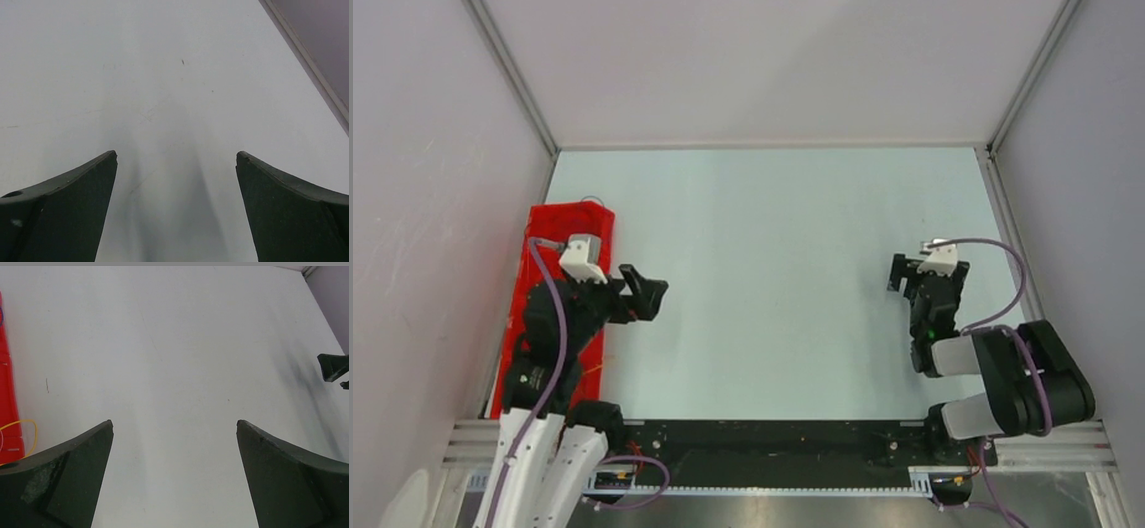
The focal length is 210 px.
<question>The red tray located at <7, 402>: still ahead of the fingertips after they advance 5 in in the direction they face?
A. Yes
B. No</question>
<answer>B</answer>
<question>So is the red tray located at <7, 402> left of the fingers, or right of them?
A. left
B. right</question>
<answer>A</answer>
